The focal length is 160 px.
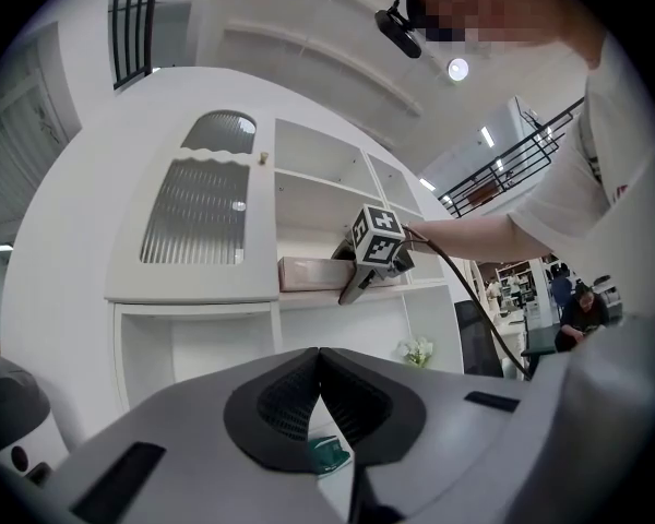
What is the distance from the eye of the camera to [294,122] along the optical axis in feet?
1.612

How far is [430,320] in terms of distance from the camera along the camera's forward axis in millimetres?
652

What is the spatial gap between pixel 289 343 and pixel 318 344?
9.7 cm

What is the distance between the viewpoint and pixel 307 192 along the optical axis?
0.457 meters

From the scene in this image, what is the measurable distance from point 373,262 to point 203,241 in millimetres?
285

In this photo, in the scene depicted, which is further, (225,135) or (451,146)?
(451,146)

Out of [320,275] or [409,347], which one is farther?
[409,347]

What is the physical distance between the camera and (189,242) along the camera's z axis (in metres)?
0.218

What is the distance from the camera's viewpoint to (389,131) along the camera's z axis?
3954 mm

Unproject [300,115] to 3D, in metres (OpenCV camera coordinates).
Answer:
(-0.189, -1.107, 0.998)

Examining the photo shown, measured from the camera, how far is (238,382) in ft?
0.197

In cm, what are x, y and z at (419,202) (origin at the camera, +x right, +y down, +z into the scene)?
(85.8, -55.7, 138.8)

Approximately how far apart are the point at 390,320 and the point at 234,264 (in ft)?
2.231

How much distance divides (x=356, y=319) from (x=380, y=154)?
59.44 inches

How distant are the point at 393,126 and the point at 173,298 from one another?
18.865 ft

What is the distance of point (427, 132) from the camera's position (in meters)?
3.756

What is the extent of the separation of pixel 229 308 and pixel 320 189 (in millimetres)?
386

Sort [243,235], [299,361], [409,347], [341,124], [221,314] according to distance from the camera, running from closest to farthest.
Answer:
[299,361], [221,314], [243,235], [409,347], [341,124]

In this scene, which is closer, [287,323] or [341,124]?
[287,323]

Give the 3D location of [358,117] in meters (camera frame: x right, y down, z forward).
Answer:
(0.854, -3.850, 3.569)

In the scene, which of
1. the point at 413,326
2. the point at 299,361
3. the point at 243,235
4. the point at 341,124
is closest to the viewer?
the point at 299,361

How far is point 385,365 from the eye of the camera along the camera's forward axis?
0.259 ft

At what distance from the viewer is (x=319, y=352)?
0.099 metres
